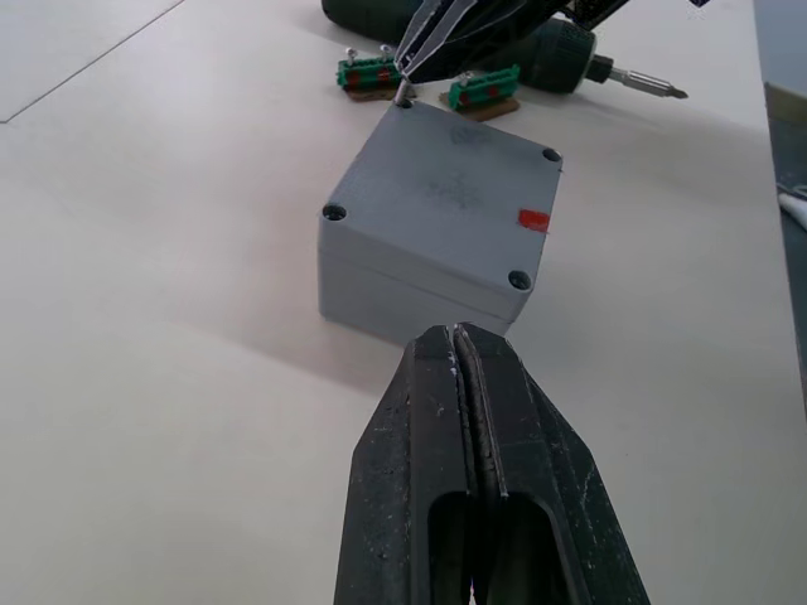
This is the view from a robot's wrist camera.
From the lens, the box is about 17 cm away.
The distance between the lens and the electric screwdriver is 30 cm.
A grasp on the box requires a jaw opening of about 7 cm.
The segment joining the electric screwdriver and the box has a length of 21 cm.
